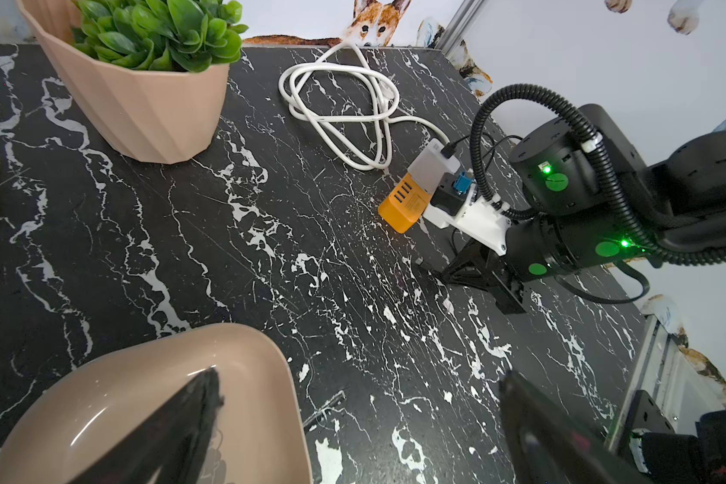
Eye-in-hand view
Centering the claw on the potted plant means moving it 15.7 cm to the left and 10.4 cm up.
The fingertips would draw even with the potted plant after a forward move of 17.8 cm.
